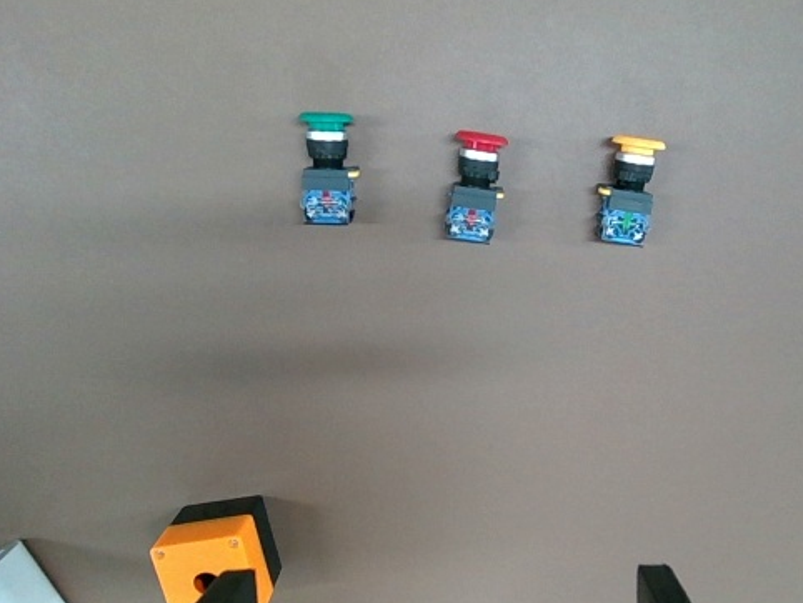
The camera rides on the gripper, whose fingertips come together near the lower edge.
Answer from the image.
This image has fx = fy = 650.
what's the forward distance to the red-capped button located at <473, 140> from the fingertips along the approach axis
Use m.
approx. 0.308 metres
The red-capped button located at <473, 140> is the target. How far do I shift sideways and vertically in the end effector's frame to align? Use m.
right by 0.002 metres, up by 0.167 metres
